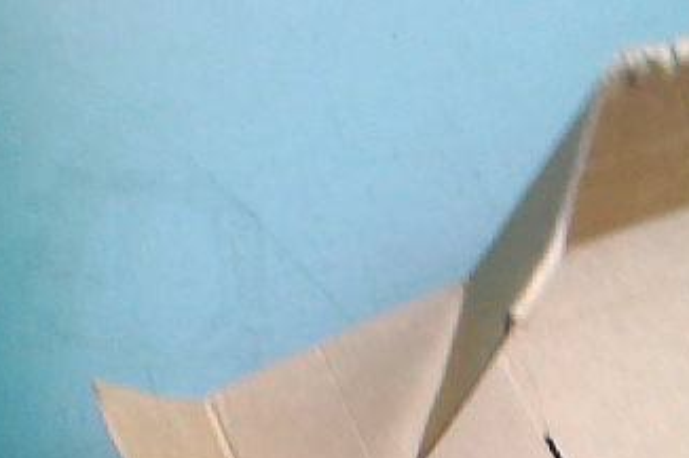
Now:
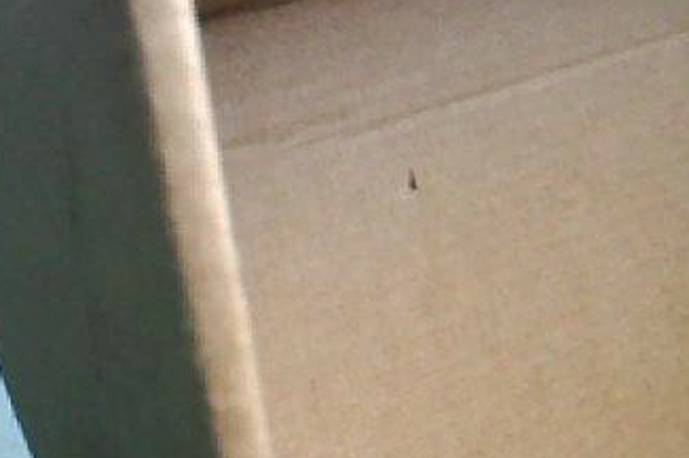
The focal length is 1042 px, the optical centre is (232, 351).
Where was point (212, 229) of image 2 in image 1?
moved
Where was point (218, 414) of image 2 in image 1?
moved
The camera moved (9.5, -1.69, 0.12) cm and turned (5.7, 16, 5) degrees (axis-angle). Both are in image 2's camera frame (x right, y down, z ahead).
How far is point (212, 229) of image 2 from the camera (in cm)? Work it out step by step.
In image 1: it moved, so can't triangulate
Depth by eye ≈ 9.7 cm
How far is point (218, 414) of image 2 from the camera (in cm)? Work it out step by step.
In image 1: it moved, so can't triangulate
Depth by eye ≈ 9.9 cm
